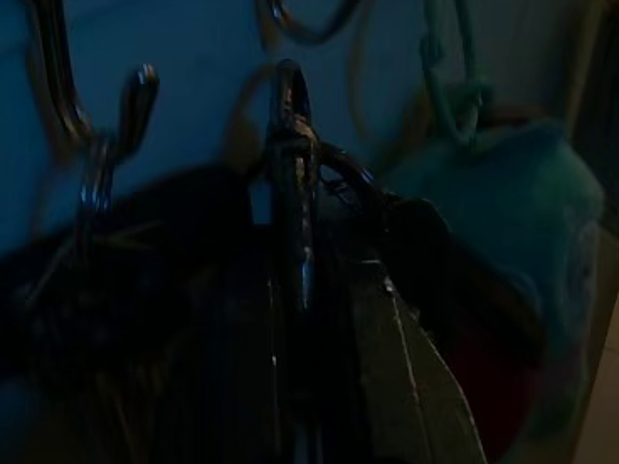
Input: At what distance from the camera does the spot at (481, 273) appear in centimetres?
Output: From the viewpoint of this photo, the spot at (481, 273) is 13.4 centimeters away.
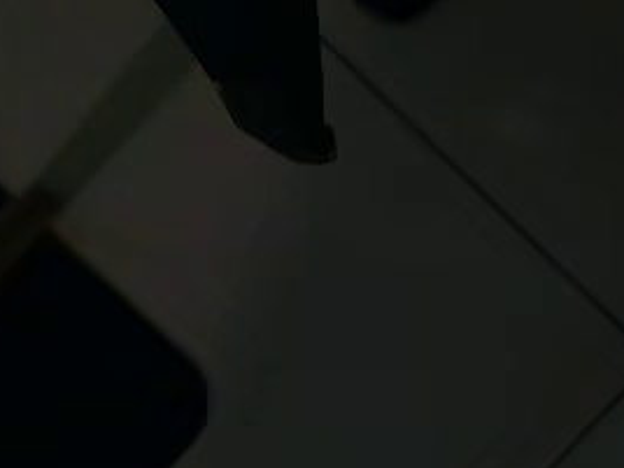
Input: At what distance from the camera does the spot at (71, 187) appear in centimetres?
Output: From the viewpoint of this photo, the spot at (71, 187) is 67.9 centimeters away.
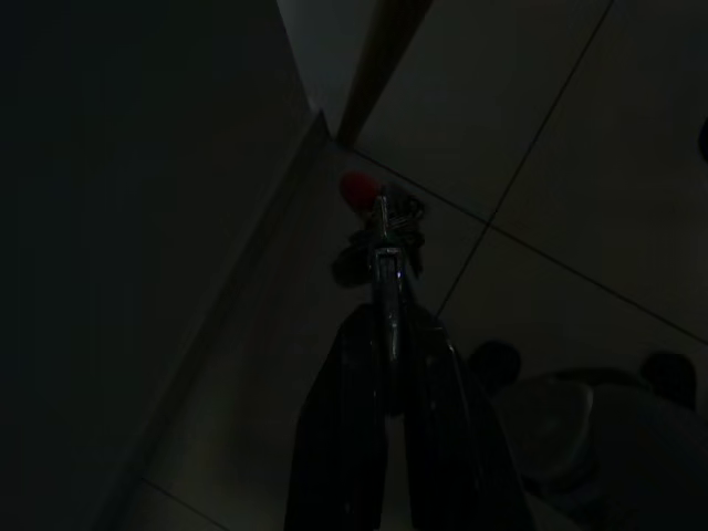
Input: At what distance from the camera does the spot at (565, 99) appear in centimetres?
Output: From the viewpoint of this photo, the spot at (565, 99) is 64.6 centimeters away.
